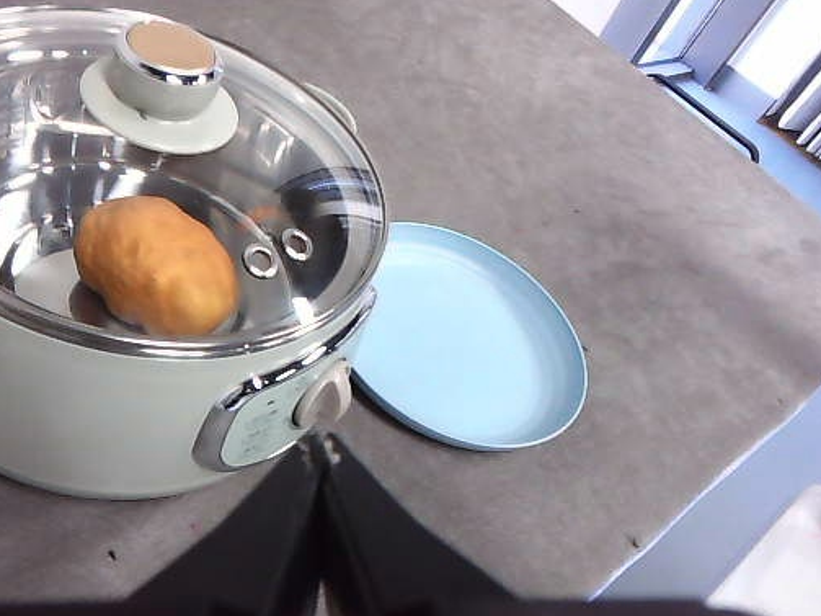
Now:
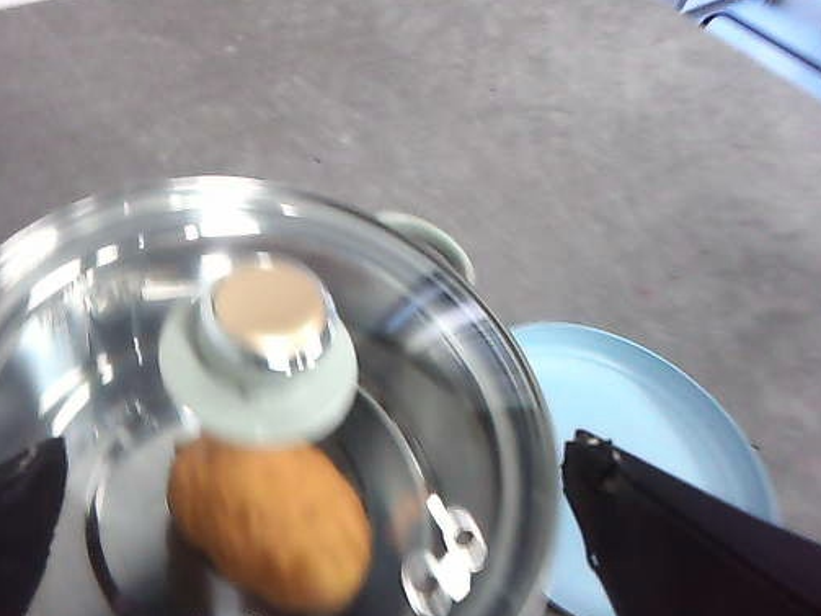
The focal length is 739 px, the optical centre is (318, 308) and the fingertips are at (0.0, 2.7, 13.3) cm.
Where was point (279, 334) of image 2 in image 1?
[176, 68]
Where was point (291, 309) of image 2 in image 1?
[188, 56]
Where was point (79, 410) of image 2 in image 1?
[23, 185]
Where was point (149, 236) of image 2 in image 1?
[91, 50]
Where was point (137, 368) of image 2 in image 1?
[73, 173]
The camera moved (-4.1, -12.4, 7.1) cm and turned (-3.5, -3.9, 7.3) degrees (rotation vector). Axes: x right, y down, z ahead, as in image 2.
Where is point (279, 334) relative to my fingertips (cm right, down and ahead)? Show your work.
Same point in image 1: (176, 68)
Lens distortion: small
Corrected for the turn = (176, 68) rotated by (3.5, 3.9, -7.3) degrees = (193, 38)
Parallax in y = 38 − 334 = -296 px
Pixels from centre = 38 − 308 = -270 px
Depth = (focal length × move down − pixels from centre × move ahead) / parallax = (739 × (-12.4) − (-270) × 7.1) / (-296) = (-9163.6 − (-1917)) / (-296) = -7246.6 / (-296) = 24.5 cm
Right of the camera = (x − centre x) × depth / focal length = (279 − 318) × 24.5 / 739 = -1.3 cm
Down from the camera = (y − centre y) × depth / focal length = (334 − 308) × 24.5 / 739 = 0.9 cm
Offset = (right, down, depth) − fingertips = (-1.3, 0.9, 24.5) − (0.0, 2.7, 13.3) = (-1.3, -1.8, 11.2) cm
Between the fingers? no
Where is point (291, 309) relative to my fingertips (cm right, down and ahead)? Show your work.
Same point in image 1: (188, 56)
Lens distortion: small
Corrected for the turn = (188, 56) rotated by (3.5, 3.9, -7.3) degrees = (203, 23)
Parallax in y = 23 − 309 = -286 px
Pixels from centre = 23 − 308 = -285 px
Depth = (focal length × move down − pixels from centre × move ahead) / parallax = (739 × (-12.4) − (-285) × 7.1) / (-286) = (-9163.6 − (-2023.5)) / (-286) = -7140.1 / (-286) = 25.0 cm
Right of the camera = (x − centre x) × depth / focal length = (291 − 318) × 25.0 / 739 = -0.9 cm
Down from the camera = (y − centre y) × depth / focal length = (309 − 308) × 25.0 / 739 = 0.0 cm
Offset = (right, down, depth) − fingertips = (-0.9, 0.0, 25.0) − (0.0, 2.7, 13.3) = (-0.9, -2.7, 11.7) cm
Between the fingers? no
